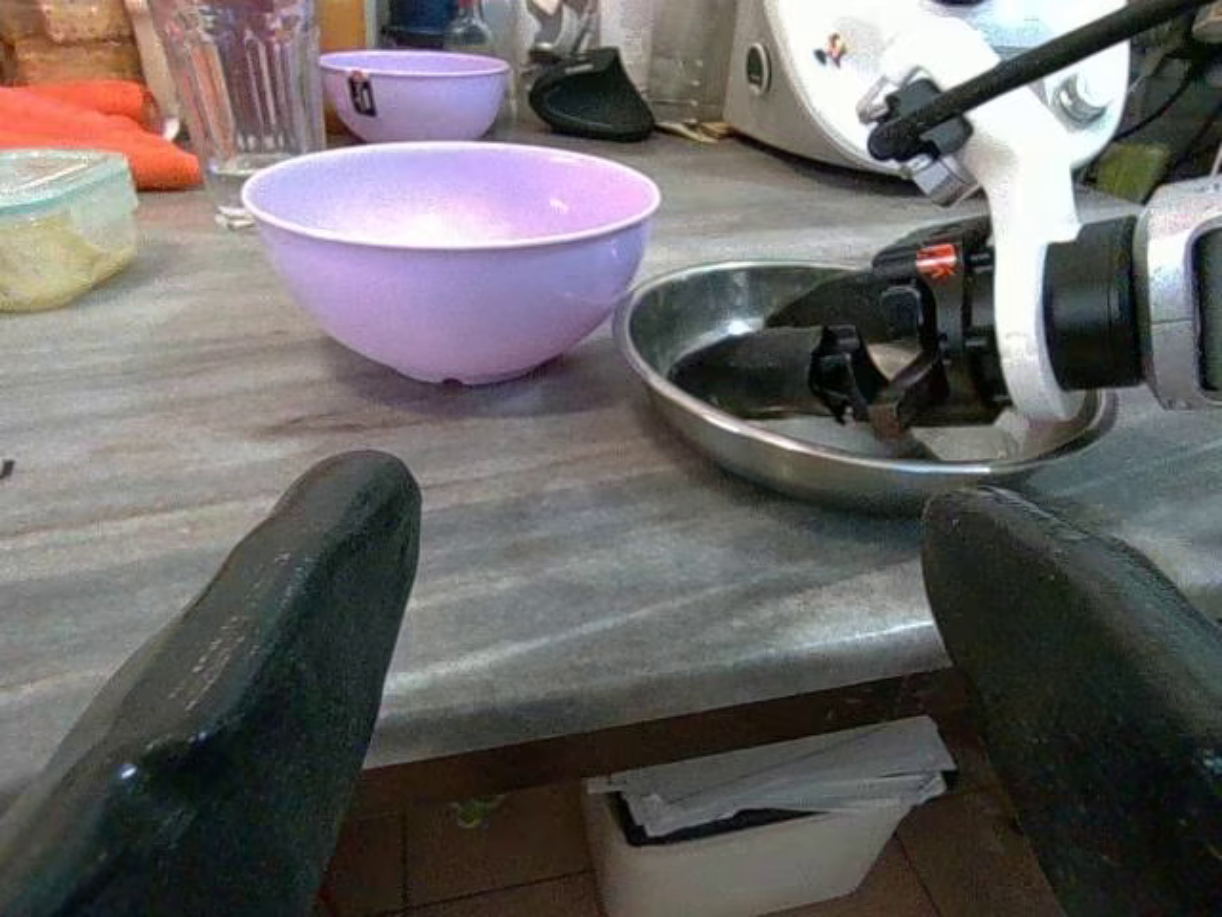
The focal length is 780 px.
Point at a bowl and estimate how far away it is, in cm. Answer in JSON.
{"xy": [461, 262], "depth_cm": 21.6}
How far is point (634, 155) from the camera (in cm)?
61.7
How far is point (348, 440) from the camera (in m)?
0.242
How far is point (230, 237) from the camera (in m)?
0.400
